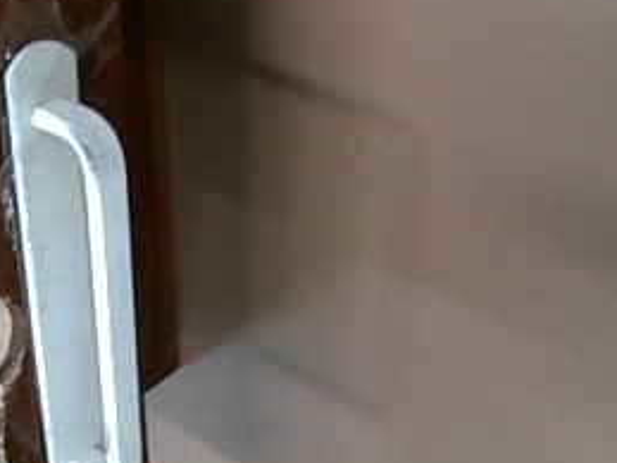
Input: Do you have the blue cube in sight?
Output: no
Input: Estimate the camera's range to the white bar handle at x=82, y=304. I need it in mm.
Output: 354 millimeters
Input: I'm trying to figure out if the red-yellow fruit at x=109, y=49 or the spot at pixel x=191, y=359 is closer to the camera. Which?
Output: not found
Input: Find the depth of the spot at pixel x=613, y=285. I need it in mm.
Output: 383 millimeters
